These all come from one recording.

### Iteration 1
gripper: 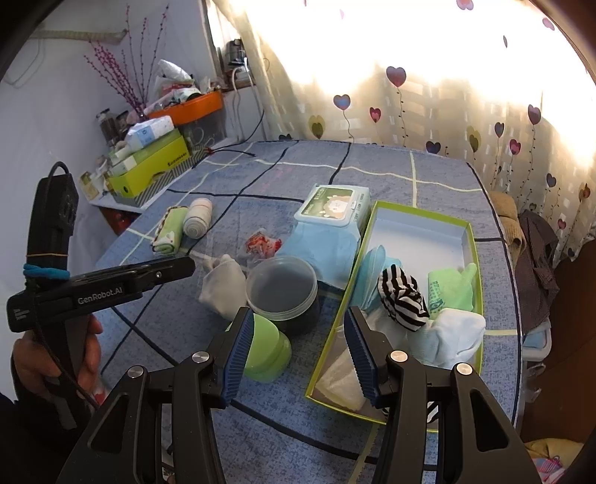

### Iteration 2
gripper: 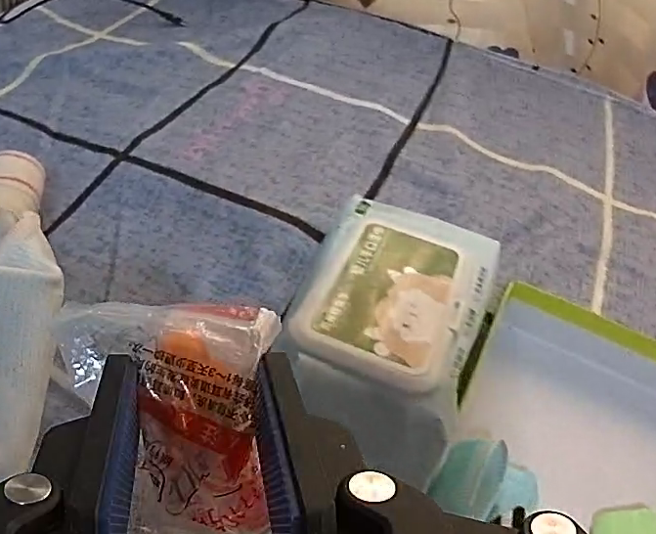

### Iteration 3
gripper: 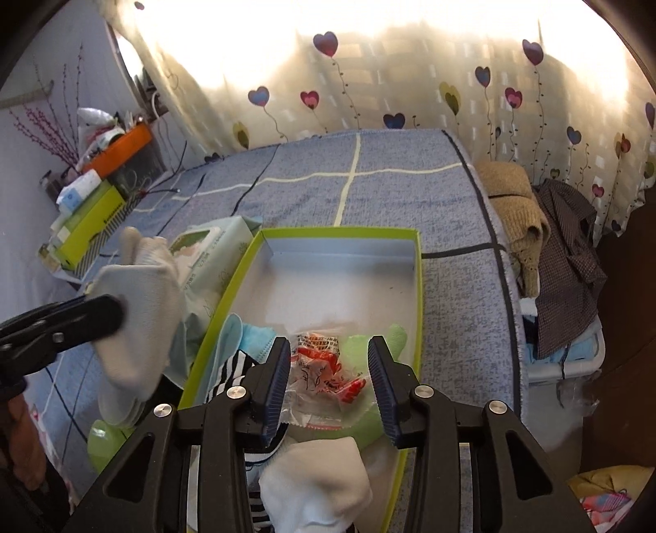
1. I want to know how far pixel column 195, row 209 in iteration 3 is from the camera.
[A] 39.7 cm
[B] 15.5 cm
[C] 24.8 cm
[A]

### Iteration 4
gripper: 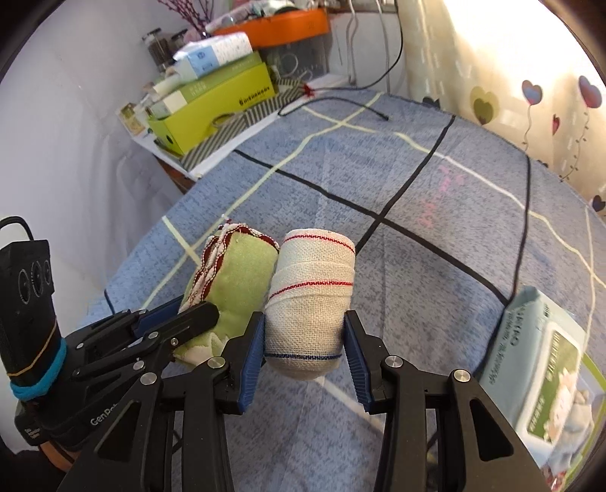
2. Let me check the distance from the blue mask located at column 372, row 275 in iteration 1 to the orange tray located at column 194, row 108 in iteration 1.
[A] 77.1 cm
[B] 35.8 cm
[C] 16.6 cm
[A]
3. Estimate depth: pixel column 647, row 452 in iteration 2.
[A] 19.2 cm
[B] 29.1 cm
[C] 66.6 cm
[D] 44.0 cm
[B]
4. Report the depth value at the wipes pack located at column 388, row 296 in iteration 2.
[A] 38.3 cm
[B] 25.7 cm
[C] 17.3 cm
[B]
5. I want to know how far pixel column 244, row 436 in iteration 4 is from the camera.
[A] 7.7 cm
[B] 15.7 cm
[B]
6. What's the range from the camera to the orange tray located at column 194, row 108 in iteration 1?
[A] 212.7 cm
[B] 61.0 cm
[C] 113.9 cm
[B]
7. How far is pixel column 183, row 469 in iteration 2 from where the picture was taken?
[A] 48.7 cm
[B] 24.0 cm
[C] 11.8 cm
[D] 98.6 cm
[C]
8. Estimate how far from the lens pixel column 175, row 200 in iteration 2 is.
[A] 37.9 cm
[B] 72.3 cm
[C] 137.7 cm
[A]
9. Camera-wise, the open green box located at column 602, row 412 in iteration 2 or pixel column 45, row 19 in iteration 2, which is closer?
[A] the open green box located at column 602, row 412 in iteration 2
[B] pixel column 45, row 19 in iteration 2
[A]
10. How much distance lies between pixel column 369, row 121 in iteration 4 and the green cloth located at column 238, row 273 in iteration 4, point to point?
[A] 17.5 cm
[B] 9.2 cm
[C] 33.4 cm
[C]
